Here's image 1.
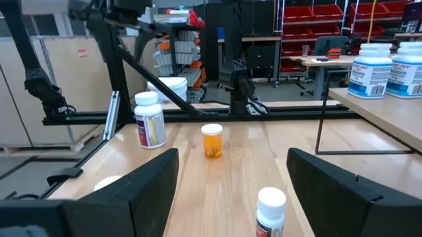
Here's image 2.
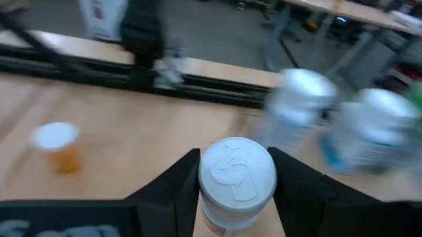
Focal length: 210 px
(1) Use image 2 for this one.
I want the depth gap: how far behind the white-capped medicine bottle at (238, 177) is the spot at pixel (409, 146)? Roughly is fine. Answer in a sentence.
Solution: Depth difference is 0.1 metres.
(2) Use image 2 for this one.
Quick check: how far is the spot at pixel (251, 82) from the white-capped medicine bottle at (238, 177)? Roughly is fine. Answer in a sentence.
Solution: That's roughly 0.5 metres.
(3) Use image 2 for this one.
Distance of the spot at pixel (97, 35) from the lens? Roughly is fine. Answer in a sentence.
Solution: That's 2.0 metres.
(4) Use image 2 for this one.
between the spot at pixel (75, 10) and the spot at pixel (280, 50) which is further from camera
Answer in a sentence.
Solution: It would be the spot at pixel (280, 50).
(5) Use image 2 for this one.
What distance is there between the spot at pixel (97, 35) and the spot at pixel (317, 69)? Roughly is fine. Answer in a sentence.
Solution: I'd say 2.6 metres.
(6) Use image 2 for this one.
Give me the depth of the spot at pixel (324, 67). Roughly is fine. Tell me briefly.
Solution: 2.8 metres or so.
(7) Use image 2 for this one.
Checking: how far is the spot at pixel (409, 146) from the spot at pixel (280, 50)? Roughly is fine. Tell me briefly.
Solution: Close to 2.9 metres.
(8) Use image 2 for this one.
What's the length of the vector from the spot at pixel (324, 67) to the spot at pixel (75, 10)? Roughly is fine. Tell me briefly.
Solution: Looks like 3.1 metres.
